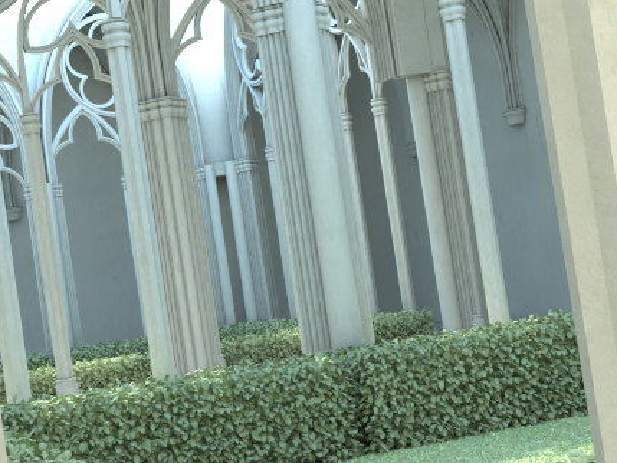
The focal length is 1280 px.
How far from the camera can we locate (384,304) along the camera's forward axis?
29372mm

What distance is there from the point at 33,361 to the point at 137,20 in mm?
8659

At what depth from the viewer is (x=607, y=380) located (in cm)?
268

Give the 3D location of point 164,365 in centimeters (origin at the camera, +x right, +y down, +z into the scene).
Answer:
(-124, 116, 1095)

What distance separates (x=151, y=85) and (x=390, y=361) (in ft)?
21.5

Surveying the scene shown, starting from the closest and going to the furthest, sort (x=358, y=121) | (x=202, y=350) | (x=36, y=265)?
(x=202, y=350)
(x=36, y=265)
(x=358, y=121)

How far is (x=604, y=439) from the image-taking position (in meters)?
2.68

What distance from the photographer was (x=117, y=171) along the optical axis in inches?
1129

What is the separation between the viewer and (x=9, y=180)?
27.6 meters

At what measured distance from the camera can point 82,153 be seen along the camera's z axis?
93.3ft

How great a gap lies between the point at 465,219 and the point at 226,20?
891cm

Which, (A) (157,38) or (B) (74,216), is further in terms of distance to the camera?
(B) (74,216)

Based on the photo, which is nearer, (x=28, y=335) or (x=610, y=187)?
(x=610, y=187)

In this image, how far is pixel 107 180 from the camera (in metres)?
28.6

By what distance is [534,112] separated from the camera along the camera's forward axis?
75.0 ft

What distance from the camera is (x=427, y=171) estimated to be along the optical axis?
1725cm

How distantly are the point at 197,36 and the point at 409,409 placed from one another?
7293mm

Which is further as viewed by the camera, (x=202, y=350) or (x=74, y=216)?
(x=74, y=216)

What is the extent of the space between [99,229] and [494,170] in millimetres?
9171

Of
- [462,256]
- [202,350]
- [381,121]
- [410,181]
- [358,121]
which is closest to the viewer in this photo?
[202,350]

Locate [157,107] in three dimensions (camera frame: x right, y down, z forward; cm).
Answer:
(-188, -155, 1579)

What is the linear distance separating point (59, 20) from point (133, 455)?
17.5 metres

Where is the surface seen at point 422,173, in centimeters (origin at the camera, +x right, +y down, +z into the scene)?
(151, -78, 1732)
